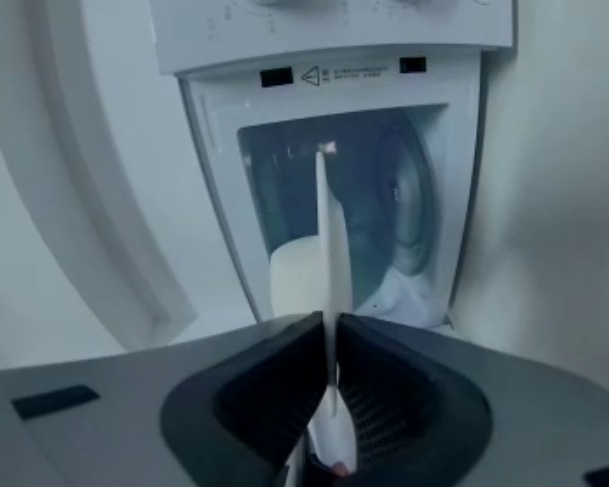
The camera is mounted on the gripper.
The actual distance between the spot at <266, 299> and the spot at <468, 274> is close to 24 centimeters.
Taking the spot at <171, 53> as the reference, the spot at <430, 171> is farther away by 13 centimeters.
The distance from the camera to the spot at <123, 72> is 40 centimeters.
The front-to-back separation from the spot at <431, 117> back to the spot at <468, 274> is 8 centimeters.
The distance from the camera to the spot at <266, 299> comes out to 27 centimeters.
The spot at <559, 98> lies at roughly 11 centimeters from the camera.
